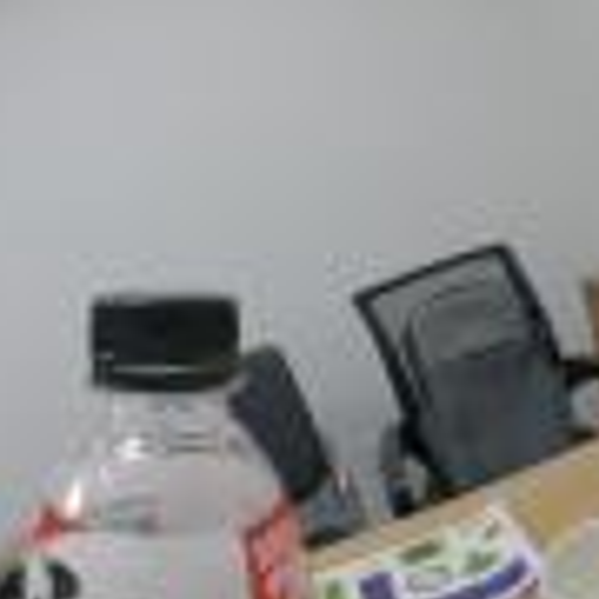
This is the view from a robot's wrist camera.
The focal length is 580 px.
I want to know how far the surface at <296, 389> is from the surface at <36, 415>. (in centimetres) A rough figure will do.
Approximately 81 cm.
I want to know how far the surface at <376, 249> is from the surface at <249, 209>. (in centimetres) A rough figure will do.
Approximately 37 cm.
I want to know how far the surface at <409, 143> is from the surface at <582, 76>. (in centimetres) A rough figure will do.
Approximately 77 cm.
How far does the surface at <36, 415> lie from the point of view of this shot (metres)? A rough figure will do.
The camera is 1.58 m from the surface at <36, 415>.
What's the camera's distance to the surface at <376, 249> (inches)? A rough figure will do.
It's roughly 66 in from the lens.
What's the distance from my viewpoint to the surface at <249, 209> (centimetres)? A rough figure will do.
Its depth is about 163 cm.
